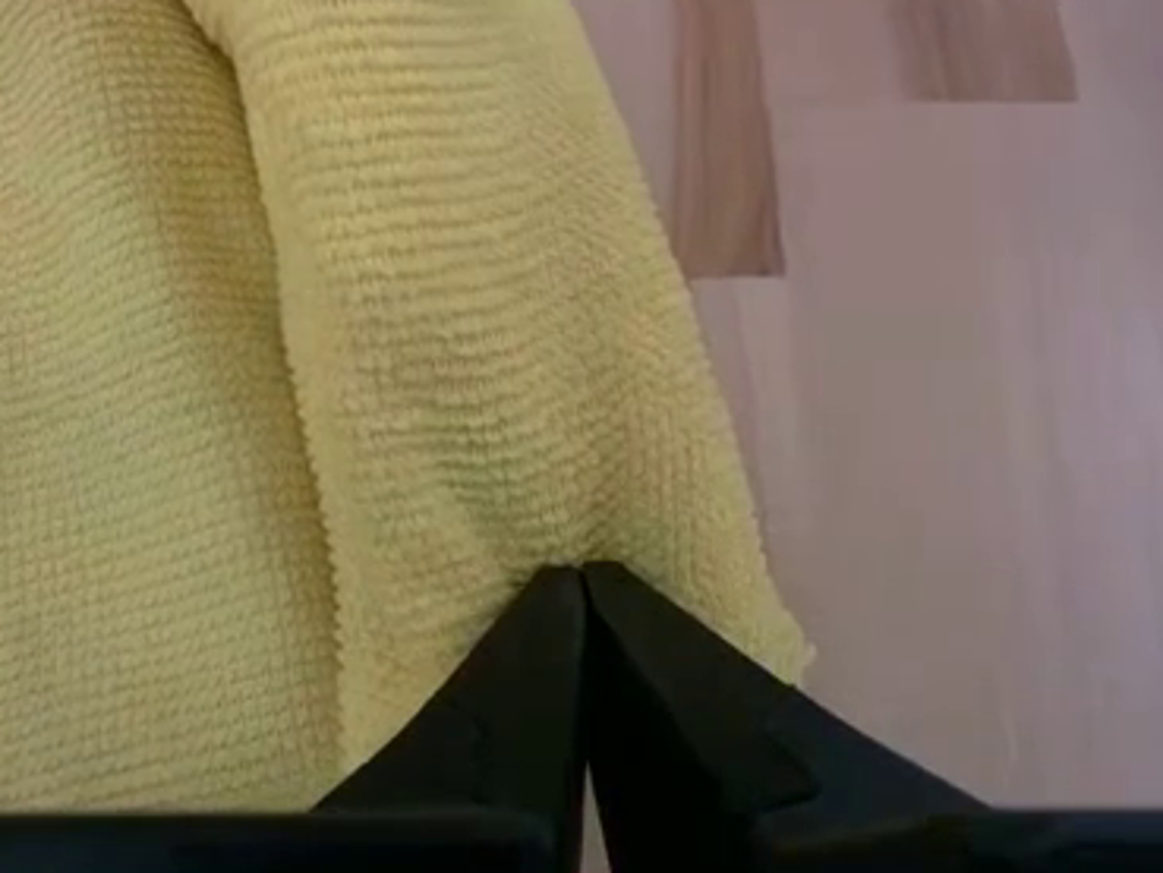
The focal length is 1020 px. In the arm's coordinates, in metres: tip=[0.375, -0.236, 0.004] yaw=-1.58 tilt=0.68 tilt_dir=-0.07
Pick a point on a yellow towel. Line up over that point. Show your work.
Yellow towel: at (549, 524)
Spot straight below the gripper: (563, 621)
Offset right in the picture ≈ -0.003 m
Offset up in the picture ≈ 0.008 m
Picture right, in the arm's axes = (cos(yaw), sin(yaw)) = (cos(-1.58), sin(-1.58)) = (-0.009, -1.000)
Picture up, in the arm's axes = (-sin(yaw), cos(yaw)) = (1.000, -0.009)
Move = offset right * picture right + offset up * picture up = -0.003 * (-0.009, -1.000) + 0.008 * (1.000, -0.009) = (0.008, 0.003) m
New position = tip + move = (0.375, -0.236) + (0.008, 0.003) = (0.383, -0.233) m
Length of the move = sqrt(0.008^2 + 0.003^2) = 0.009 m
Lined up already (within 0.02 m)? 0.009 < 0.02, so yes
